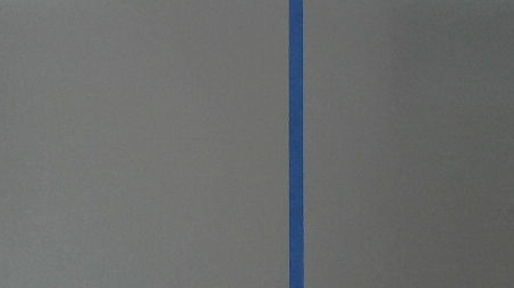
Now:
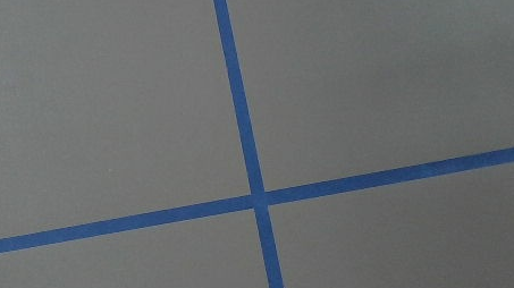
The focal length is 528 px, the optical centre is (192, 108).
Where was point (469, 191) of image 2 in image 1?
[507, 13]
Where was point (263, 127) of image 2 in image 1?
out of view
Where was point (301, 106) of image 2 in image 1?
out of view
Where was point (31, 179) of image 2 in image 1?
out of view
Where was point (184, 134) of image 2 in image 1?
out of view
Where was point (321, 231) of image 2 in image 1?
[351, 28]
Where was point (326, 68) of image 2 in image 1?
out of view
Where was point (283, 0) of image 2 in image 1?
out of view
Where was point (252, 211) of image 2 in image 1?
out of view
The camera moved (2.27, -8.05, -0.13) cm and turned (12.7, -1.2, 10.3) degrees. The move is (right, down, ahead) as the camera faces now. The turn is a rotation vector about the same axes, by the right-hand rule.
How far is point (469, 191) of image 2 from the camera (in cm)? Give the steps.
Match in image 1: (507, 13)
Lens distortion: small
Without the rotation = (507, 13) rotated by (-12.7, 1.2, -10.3) degrees = (502, 75)
Parallax in y = 75 − 191 = -116 px
Pixels from centre = 75 − 108 = -33 px
Depth = (focal length × move down − pixels from centre × move ahead) / parallax = (528 × (-8.05) − (-33) × (-0.13)) / (-116) = (-4250.4 − 4.29) / (-116) = -4254.69 / (-116) = 36.7 cm
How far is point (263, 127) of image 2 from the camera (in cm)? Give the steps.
Match in image 1: out of view, so can't triangulate
Depth by eye ≈ 39.3 cm
